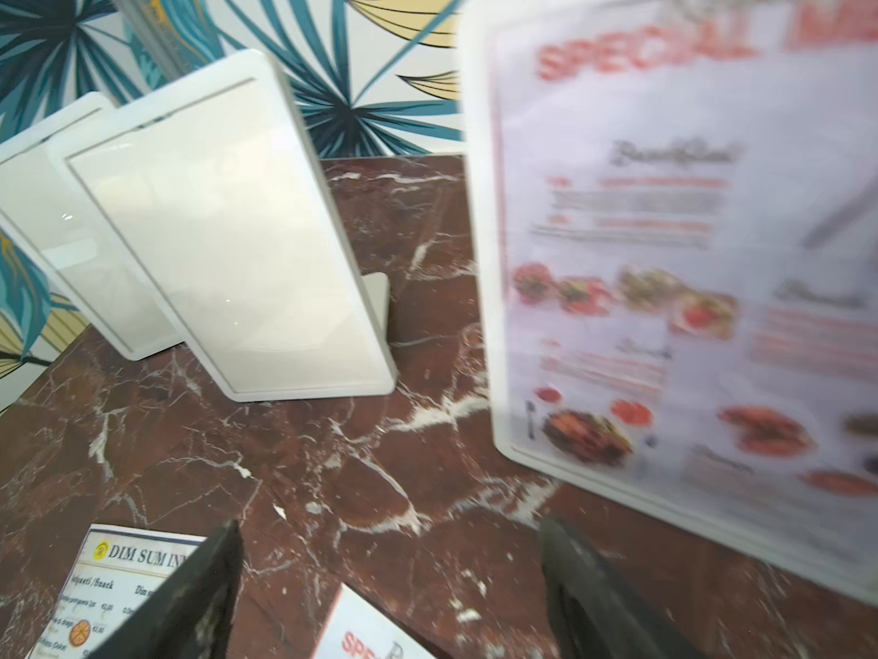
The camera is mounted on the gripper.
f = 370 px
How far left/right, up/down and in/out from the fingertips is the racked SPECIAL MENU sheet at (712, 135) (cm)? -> 8.0cm to the right, then 8.6cm up, then 4.0cm forward
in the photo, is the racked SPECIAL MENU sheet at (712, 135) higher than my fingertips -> yes
